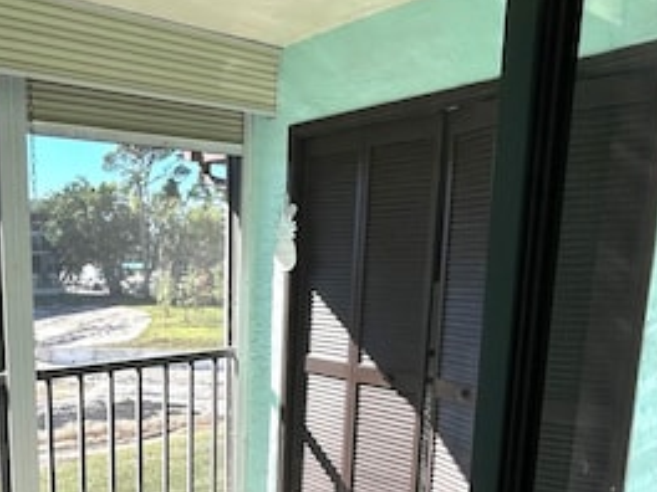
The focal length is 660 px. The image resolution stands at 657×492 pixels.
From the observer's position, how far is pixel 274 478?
336 centimetres

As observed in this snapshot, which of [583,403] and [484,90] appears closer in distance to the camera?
[583,403]

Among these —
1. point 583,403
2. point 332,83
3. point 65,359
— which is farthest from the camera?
point 332,83

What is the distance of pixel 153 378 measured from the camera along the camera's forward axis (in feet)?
10.5

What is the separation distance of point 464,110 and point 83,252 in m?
1.62

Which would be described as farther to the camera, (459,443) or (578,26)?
(459,443)

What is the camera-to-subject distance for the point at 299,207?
11.0 feet

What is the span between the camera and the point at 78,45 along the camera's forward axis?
2.64m

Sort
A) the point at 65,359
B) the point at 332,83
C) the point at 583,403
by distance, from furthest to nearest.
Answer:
1. the point at 332,83
2. the point at 65,359
3. the point at 583,403

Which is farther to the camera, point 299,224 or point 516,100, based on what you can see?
point 299,224

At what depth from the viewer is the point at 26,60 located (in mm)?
2459

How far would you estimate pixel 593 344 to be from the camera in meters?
1.46

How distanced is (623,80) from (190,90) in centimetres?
199

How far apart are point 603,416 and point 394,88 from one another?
1.78 meters

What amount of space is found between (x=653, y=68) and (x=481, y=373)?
91cm

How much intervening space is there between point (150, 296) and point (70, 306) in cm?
47

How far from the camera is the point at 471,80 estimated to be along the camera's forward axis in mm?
2813

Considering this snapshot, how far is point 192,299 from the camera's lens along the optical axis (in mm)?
3338

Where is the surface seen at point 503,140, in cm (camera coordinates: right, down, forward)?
(21, -13, 102)

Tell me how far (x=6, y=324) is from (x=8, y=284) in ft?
0.54

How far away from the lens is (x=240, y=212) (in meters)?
3.48

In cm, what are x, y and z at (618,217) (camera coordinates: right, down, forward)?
(53, -3, 151)

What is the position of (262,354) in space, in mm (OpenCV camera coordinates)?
(-359, 574, 3459)
